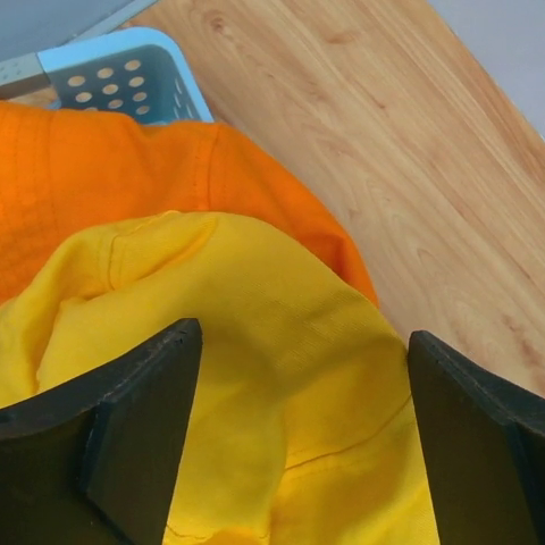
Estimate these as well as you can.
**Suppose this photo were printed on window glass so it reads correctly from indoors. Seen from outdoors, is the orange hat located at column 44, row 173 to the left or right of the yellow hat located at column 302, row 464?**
right

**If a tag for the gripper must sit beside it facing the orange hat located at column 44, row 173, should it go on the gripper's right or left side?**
left

